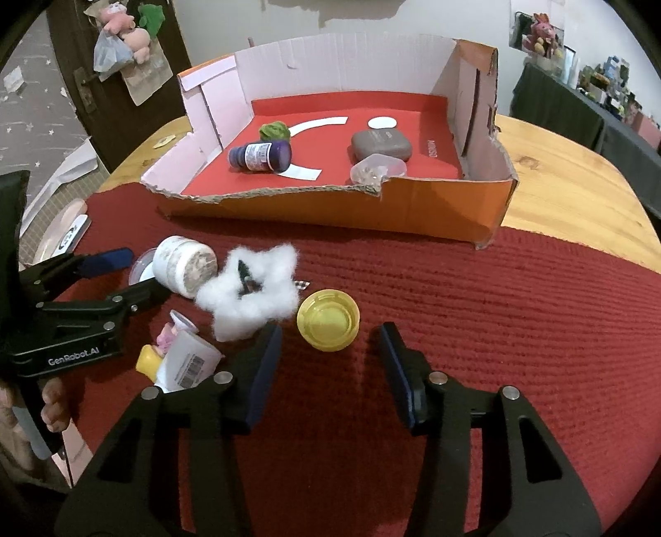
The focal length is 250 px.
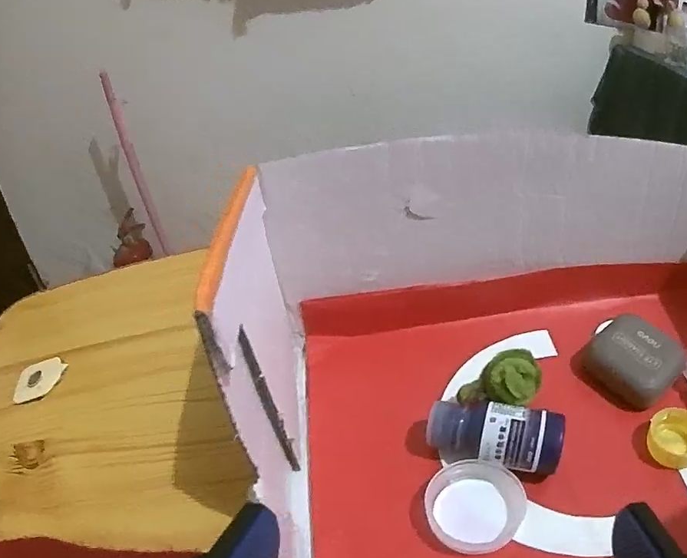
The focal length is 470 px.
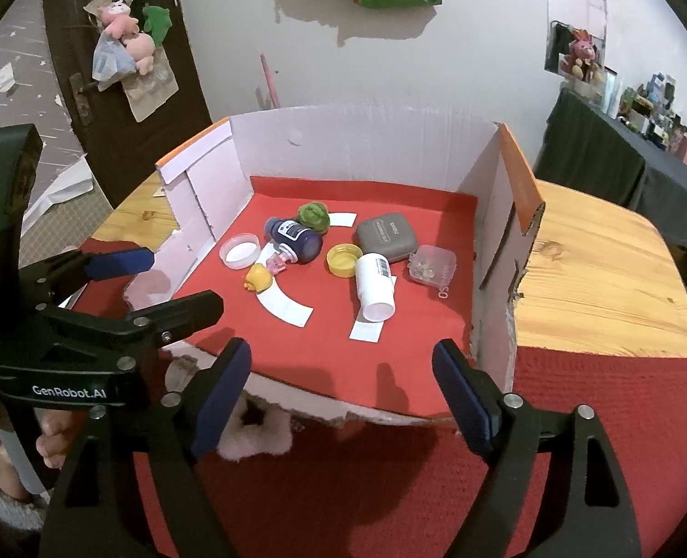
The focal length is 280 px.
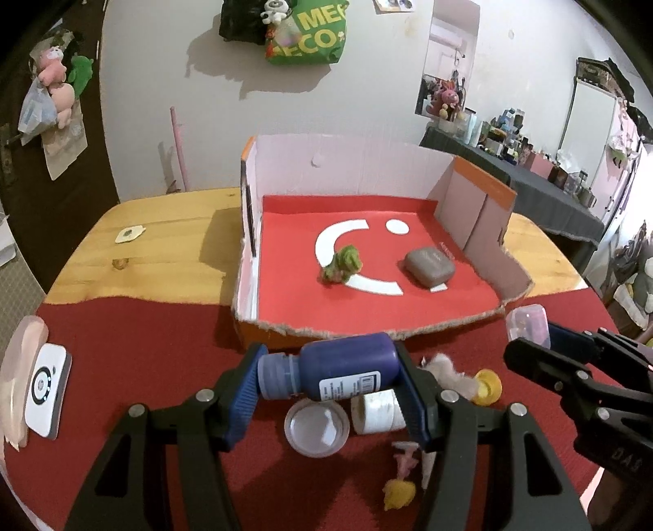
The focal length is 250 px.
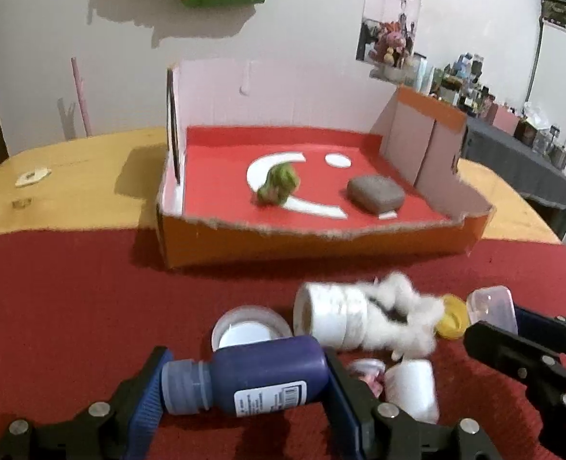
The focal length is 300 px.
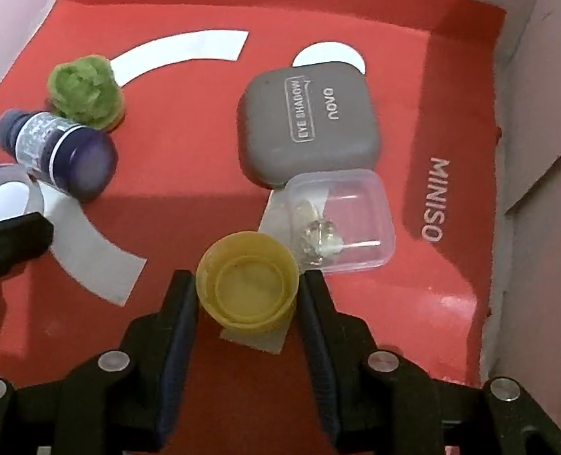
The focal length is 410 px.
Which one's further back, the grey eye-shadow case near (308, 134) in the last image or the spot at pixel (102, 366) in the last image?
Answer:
The grey eye-shadow case near (308, 134) in the last image.
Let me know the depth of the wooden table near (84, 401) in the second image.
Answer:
Roughly 10.8 inches.
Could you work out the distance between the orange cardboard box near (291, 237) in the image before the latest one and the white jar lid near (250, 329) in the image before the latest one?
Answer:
Roughly 2.2 inches.
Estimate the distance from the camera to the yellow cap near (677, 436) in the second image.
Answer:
Roughly 6.8 inches.
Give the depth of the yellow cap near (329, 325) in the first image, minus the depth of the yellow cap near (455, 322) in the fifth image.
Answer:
-1.8 inches.
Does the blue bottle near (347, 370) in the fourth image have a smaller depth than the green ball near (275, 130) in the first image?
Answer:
Yes.
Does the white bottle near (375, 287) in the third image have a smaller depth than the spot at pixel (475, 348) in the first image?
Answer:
No.
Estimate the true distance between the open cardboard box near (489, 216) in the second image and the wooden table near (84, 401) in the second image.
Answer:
Roughly 10.8 inches.
